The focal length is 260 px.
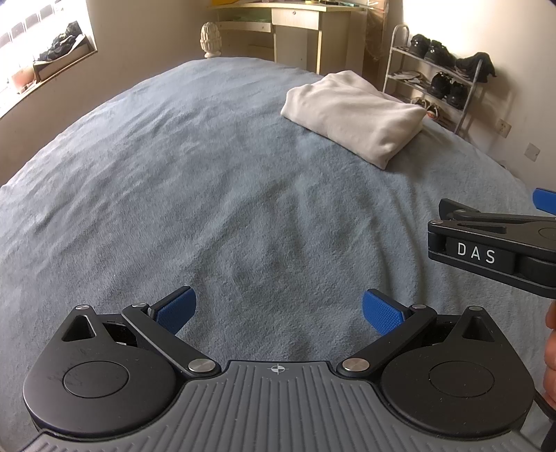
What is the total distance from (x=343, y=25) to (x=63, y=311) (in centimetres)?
154.2

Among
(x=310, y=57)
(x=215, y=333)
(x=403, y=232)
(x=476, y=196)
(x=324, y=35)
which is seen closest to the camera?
(x=215, y=333)

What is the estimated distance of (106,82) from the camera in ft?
3.38

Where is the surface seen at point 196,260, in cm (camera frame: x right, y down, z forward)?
(-10.1, 3.7, 31.1)

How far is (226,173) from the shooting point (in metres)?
0.41

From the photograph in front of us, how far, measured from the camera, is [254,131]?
472 millimetres

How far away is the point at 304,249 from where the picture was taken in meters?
0.32

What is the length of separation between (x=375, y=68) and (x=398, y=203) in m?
1.27

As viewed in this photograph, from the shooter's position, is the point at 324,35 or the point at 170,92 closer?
the point at 170,92

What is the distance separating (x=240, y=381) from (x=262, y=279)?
0.25 meters

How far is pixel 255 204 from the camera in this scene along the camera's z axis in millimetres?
358

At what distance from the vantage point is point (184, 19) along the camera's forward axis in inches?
43.33

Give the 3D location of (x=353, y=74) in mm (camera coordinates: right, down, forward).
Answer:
(186, -388, 544)

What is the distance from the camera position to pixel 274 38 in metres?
1.12

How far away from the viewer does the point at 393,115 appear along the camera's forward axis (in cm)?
43.1

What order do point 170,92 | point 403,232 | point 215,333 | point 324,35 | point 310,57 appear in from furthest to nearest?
point 310,57 → point 324,35 → point 170,92 → point 403,232 → point 215,333

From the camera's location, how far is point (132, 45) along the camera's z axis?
1.01m

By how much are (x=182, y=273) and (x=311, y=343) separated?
0.562ft

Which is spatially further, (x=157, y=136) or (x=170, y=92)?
(x=170, y=92)

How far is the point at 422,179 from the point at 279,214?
0.862 feet

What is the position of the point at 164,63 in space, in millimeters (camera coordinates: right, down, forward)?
(-675, -995, 1215)

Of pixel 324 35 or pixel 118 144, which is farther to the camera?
pixel 324 35

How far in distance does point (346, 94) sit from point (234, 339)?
18.90 inches
